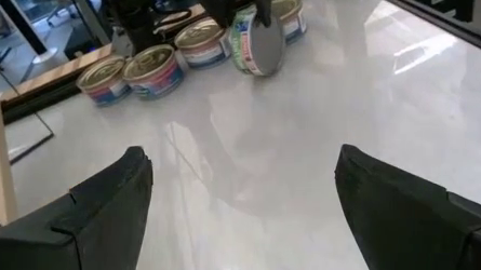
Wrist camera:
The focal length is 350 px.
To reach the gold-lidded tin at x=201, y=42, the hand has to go left.
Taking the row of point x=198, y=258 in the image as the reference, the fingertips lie above it.
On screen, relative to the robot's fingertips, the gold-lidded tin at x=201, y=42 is higher.
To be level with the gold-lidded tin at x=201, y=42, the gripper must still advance 40.8 centimetres.
